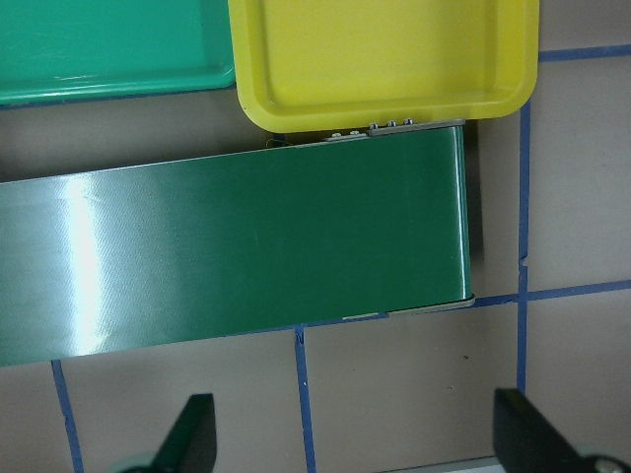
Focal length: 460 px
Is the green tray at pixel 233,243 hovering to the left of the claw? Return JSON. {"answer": true}
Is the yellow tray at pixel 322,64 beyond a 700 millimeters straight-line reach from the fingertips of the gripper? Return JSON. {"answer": false}
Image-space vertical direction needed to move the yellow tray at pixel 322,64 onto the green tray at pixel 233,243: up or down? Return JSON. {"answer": "down"}
